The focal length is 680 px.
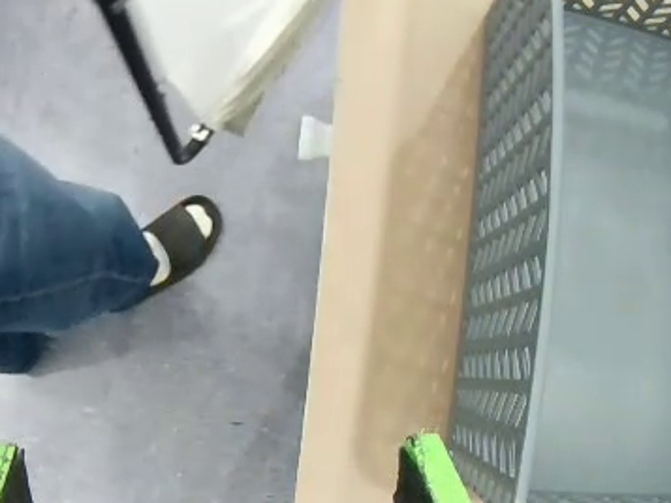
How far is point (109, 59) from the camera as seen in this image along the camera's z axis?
1197mm

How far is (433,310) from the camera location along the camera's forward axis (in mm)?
357

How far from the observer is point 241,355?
3.698ft

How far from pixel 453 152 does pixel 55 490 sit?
3.243 ft

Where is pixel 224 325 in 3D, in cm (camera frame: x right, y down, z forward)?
(-18.5, 12.5, 113.3)

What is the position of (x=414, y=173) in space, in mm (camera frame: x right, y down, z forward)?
(43, -42, 368)

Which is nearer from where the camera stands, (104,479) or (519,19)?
(519,19)

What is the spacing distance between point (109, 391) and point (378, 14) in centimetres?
90.2

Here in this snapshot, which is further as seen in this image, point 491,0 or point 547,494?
point 491,0

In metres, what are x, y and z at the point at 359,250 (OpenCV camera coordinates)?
(0.013, -0.001, 0.358)

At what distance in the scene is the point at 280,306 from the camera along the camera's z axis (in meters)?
1.15

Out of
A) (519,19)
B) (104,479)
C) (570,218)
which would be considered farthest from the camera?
(104,479)

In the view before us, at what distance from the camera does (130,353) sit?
1109 mm

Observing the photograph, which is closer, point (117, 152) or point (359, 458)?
point (359, 458)

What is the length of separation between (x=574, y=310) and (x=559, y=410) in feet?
0.18

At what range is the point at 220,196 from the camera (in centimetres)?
117.0

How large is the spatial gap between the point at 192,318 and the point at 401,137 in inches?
32.55

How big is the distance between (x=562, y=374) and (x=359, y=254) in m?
0.13

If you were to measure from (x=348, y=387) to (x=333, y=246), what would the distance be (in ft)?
0.24

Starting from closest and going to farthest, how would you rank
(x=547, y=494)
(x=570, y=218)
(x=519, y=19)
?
(x=519, y=19), (x=547, y=494), (x=570, y=218)

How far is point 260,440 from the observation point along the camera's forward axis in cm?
110.6

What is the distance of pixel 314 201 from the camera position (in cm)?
118.5

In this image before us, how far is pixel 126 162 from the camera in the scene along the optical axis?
1.17 m
